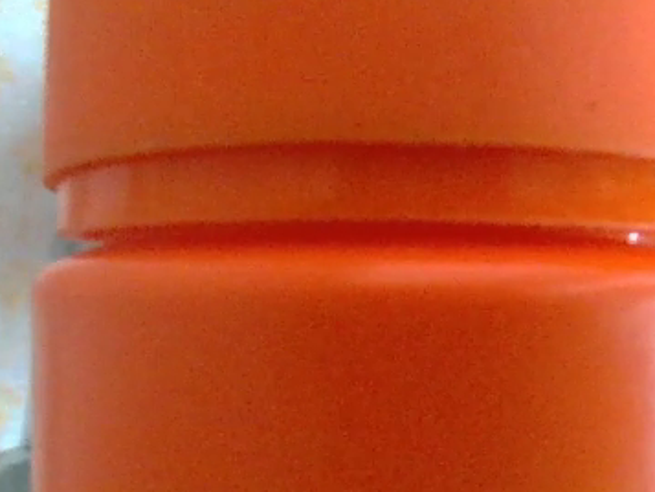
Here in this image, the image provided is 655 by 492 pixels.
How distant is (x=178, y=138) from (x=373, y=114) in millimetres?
14

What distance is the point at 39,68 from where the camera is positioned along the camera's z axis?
64.9 centimetres

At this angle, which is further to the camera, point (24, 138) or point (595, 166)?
point (24, 138)

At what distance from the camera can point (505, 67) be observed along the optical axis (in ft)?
0.15

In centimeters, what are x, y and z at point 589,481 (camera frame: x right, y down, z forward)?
(1.7, 1.5, 4.4)

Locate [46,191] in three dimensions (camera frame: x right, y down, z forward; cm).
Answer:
(-26.1, -4.9, 70.0)

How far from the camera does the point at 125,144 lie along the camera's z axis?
0.05m

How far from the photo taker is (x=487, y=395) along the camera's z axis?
0.140ft

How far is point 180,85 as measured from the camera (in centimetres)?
5.0

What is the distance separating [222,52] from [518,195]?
0.02m

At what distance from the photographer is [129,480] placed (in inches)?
1.92

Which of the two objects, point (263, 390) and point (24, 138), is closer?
point (263, 390)

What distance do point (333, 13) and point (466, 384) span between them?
2.4cm

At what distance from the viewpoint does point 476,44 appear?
0.146 feet

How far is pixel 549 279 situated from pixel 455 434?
1.1 cm

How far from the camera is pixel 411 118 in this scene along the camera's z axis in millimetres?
45

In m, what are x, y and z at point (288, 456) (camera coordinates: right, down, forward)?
(-0.002, 0.013, 0.045)

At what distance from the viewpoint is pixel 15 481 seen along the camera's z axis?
0.66 m
